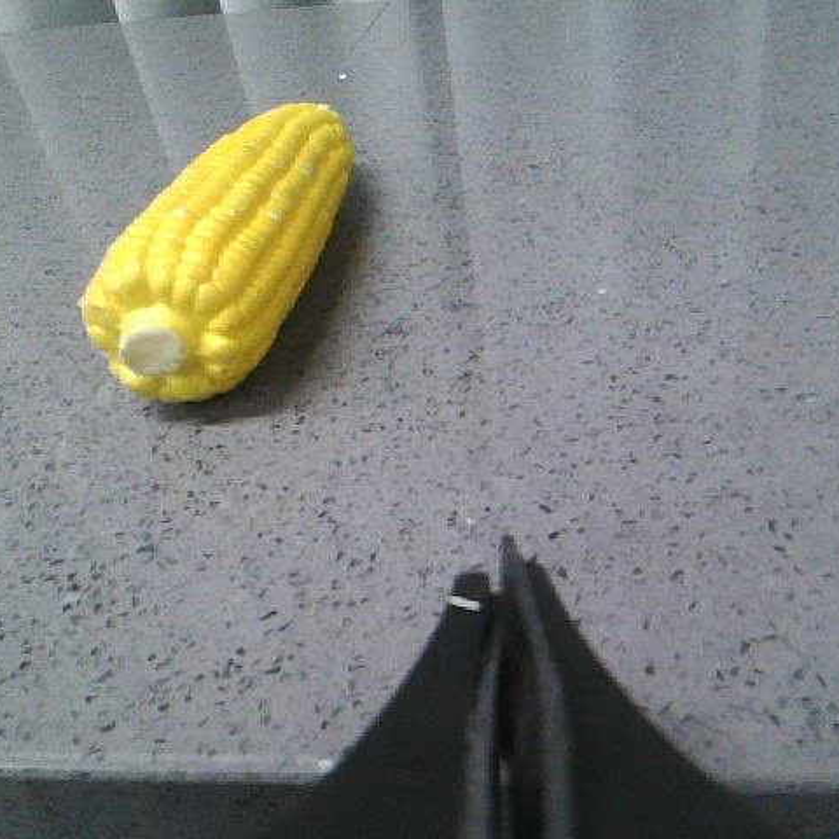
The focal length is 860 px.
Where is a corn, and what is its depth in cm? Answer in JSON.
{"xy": [186, 305], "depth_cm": 21.4}
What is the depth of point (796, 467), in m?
0.20
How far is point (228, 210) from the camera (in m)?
0.23
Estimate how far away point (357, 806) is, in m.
0.07
